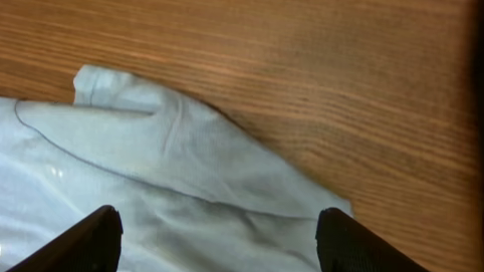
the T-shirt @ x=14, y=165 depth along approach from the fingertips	11.6 cm.
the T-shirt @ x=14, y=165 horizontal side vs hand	Left.
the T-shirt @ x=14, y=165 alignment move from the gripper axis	14.4 cm to the left, 6.2 cm down.
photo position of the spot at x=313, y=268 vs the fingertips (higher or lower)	Lower.
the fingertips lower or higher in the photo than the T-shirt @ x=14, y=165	Lower.
